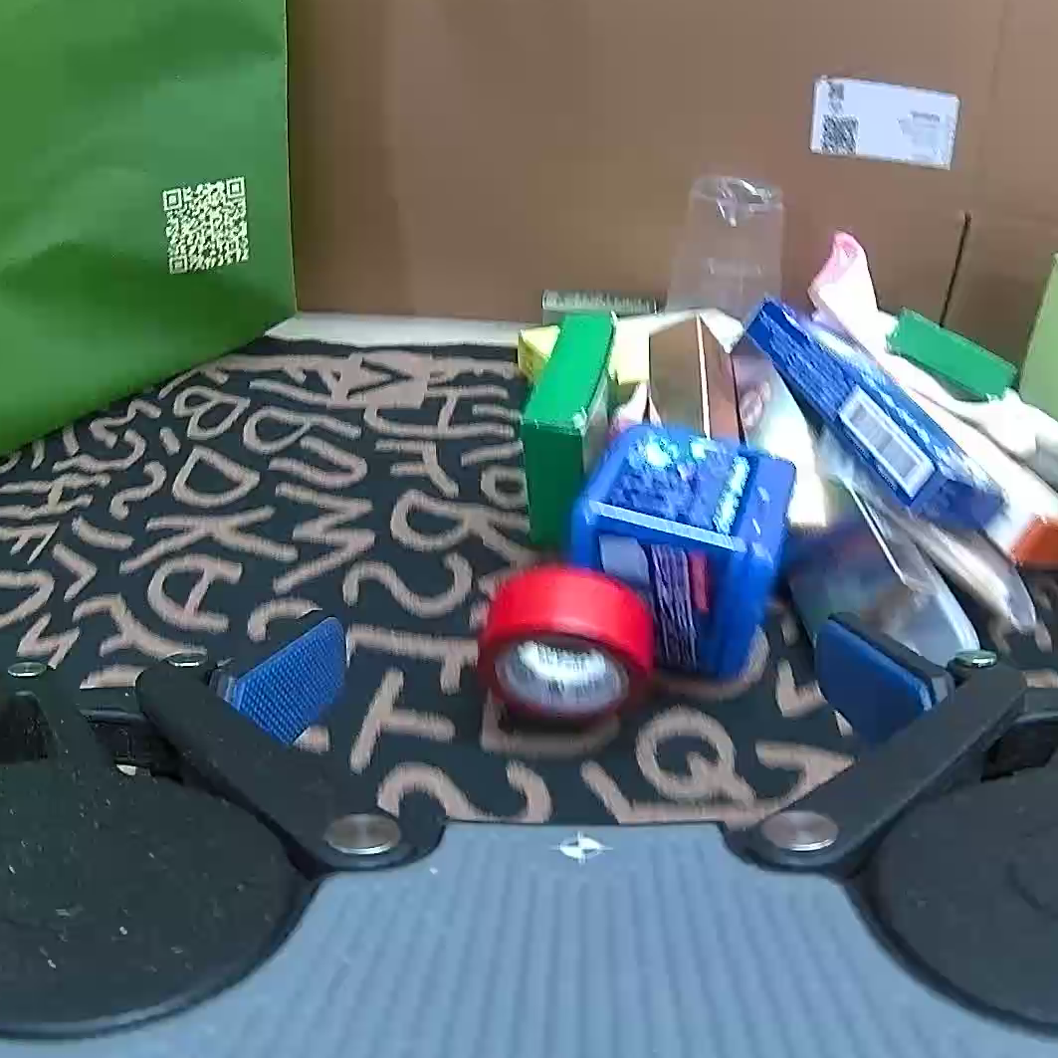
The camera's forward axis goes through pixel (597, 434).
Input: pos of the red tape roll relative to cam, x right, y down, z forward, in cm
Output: [-0.4, 5.0, 17.7]
